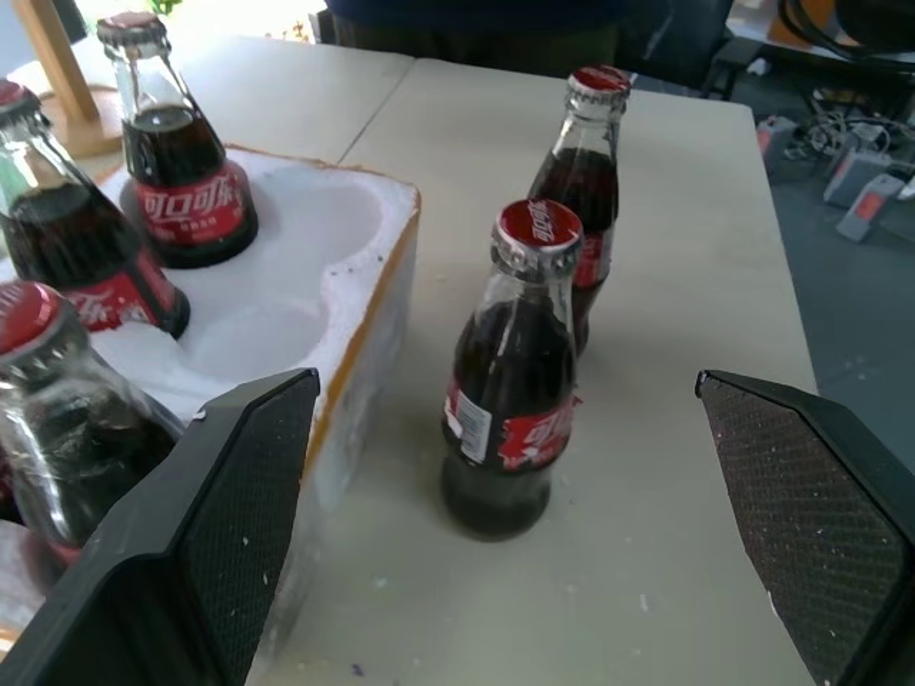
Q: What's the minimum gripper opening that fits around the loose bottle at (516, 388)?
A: 48 mm
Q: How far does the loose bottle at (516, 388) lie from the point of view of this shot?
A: 209 mm
